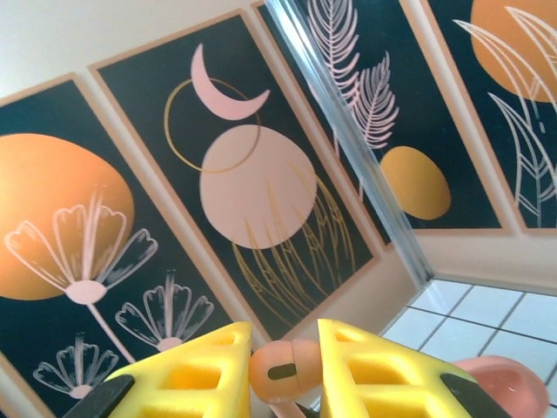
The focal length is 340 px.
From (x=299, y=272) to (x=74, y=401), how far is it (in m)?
0.454

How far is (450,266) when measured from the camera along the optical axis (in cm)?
78.8

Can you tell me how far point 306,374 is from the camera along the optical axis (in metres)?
0.087

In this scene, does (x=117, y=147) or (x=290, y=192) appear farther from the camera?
(x=290, y=192)

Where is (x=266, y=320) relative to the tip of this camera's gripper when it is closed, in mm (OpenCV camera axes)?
(-25, 183, 602)

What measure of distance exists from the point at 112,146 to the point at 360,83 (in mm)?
491

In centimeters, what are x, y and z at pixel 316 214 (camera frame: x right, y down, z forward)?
(8.4, 0.4, 75.8)

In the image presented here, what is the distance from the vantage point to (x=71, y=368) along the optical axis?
0.550 meters

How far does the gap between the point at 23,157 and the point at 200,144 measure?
0.285 metres

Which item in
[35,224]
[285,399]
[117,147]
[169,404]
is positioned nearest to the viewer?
[169,404]

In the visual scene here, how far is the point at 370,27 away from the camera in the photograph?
0.612 meters

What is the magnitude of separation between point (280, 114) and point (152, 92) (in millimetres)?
259

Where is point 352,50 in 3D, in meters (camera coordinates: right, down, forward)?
(0.147, -0.317, 0.671)

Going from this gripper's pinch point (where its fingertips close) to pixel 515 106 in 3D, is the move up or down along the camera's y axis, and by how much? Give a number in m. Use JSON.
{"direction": "up", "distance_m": 0.189}

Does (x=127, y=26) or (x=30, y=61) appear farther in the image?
(x=127, y=26)

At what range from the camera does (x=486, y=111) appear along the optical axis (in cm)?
53.2

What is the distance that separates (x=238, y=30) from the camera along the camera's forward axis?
2.309 ft

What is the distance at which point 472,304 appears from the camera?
0.658m

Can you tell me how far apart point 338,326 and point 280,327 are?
65.6 centimetres

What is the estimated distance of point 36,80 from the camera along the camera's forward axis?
1.800 feet

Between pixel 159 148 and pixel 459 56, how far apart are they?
1.701ft

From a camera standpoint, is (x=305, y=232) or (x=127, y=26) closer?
(x=127, y=26)

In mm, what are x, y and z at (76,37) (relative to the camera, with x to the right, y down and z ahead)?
(-342, -295, 575)

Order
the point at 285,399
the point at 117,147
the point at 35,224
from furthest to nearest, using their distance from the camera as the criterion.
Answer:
the point at 117,147, the point at 35,224, the point at 285,399

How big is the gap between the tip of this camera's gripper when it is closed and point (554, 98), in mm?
549

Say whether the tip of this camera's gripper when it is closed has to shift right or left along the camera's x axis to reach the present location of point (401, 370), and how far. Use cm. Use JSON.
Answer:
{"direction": "right", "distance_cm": 2.3}

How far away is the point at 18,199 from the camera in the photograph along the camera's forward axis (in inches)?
20.87
